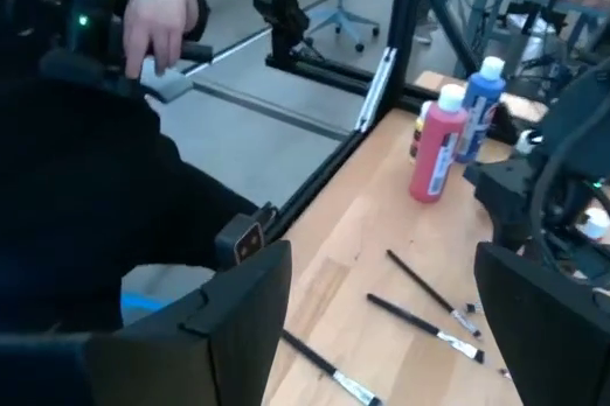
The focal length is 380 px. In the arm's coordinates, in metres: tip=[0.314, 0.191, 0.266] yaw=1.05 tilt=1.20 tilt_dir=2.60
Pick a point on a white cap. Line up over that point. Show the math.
White cap: at (451, 91)
Where the gripper would land: below the image
Offset right in the image ≈ 0.112 m
Offset up in the image ≈ 0.341 m
Image right, in the arm's axes = (cos(yaw), sin(yaw)) = (cos(1.05), sin(1.05)) = (0.498, 0.867)
Image up, in the arm's axes = (-sin(yaw), cos(yaw)) = (-0.867, 0.498)
Move = offset right × image right + offset up × image up = 0.112 × (0.498, 0.867) + 0.341 × (-0.867, 0.498) = (-0.240, 0.267) m
Target = tip + move = (0.314, 0.191) + (-0.240, 0.267) = (0.074, 0.458) m
Distance to move = √((-0.240)² + 0.267²) = 0.359 m
Lined up to begin with (within 0.02 m)? 0.359 ≥ 0.02, so no
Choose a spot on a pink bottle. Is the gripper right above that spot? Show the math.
Pink bottle: at (445, 118)
Where the gripper would land: below the image
Offset right in the image ≈ 0.109 m
Offset up in the image ≈ 0.325 m
Image right, in the arm's axes = (cos(yaw), sin(yaw)) = (cos(1.05), sin(1.05)) = (0.498, 0.867)
Image up, in the arm's axes = (-sin(yaw), cos(yaw)) = (-0.867, 0.498)
Move = offset right × image right + offset up × image up = 0.109 × (0.498, 0.867) + 0.325 × (-0.867, 0.498) = (-0.227, 0.256) m
Target = tip + move = (0.314, 0.191) + (-0.227, 0.256) = (0.087, 0.447) m
Distance to move = √((-0.227)² + 0.256²) = 0.342 m
Lined up (within 0.02 m)? 0.342 ≥ 0.02, so no
